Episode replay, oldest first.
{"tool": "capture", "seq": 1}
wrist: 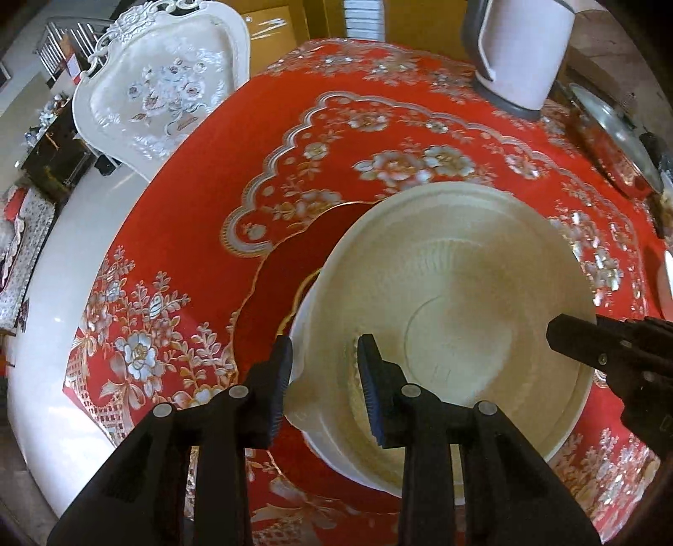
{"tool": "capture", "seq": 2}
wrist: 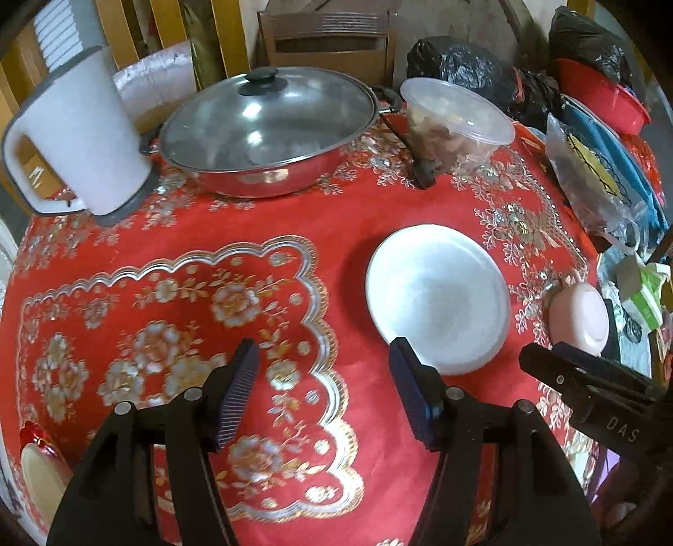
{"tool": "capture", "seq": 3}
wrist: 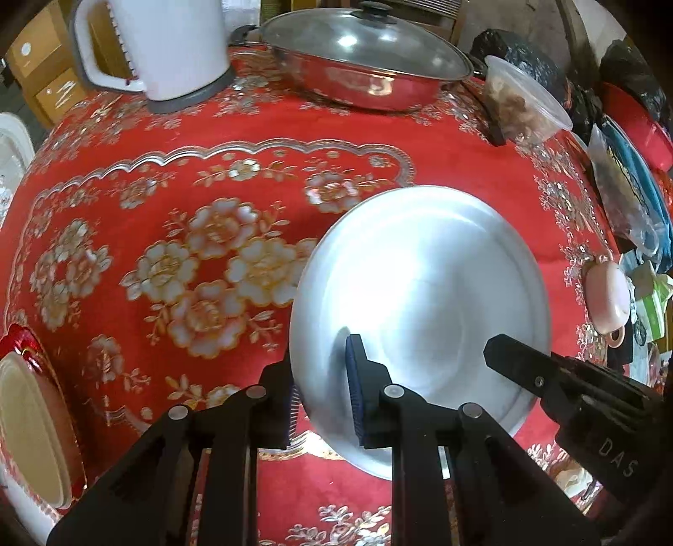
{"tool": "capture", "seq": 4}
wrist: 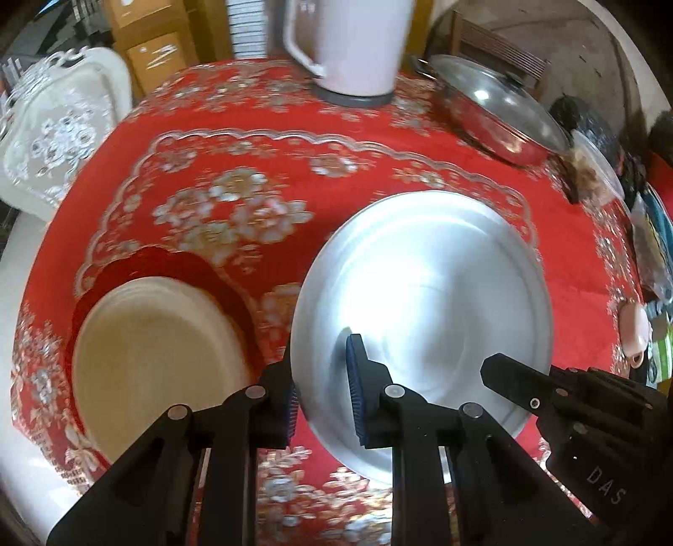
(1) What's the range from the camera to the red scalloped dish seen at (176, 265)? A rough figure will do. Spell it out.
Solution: Eighteen centimetres
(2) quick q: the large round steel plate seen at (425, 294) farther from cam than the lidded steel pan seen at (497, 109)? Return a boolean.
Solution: False
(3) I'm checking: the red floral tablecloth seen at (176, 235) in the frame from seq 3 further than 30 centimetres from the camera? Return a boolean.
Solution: False
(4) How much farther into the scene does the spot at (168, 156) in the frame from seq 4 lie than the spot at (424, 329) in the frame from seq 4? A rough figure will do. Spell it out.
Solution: Fifteen centimetres
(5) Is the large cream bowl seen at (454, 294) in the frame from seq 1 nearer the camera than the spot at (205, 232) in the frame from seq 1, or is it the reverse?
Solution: The large cream bowl seen at (454, 294) in the frame from seq 1
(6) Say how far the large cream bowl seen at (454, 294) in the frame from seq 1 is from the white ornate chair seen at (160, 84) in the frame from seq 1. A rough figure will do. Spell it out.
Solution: Seventy-three centimetres
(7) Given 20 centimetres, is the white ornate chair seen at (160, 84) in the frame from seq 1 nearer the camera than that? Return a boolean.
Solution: False
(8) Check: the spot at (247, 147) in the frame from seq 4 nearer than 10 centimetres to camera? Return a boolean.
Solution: False
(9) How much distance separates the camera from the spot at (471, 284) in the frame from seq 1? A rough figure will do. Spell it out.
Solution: Thirteen centimetres
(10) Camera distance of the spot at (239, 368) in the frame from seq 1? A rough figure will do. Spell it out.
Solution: Fourteen centimetres
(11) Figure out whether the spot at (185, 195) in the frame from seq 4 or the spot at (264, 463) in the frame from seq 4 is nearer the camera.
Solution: The spot at (264, 463) in the frame from seq 4
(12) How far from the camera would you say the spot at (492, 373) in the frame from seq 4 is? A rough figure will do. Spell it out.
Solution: Ten centimetres
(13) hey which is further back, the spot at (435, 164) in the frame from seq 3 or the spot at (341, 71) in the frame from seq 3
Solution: The spot at (435, 164) in the frame from seq 3
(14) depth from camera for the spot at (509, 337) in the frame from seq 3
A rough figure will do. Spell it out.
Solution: Ten centimetres
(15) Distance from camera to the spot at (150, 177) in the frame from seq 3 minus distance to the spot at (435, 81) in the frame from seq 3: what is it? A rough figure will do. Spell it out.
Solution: Three centimetres
